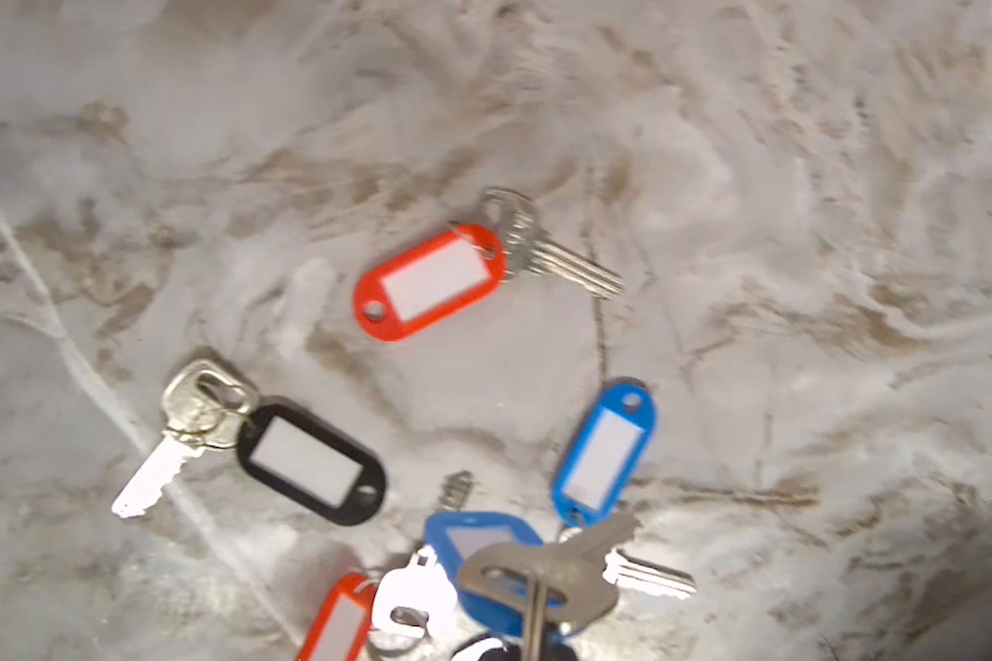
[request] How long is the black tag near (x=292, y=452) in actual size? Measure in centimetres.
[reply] 4.7 centimetres
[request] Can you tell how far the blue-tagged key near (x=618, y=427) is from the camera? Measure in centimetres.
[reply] 22.1 centimetres
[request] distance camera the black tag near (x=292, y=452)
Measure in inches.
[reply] 8.0 inches
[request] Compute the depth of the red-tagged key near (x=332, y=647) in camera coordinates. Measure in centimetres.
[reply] 20.3 centimetres
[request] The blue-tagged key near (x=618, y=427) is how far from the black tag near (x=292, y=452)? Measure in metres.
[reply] 0.102 metres
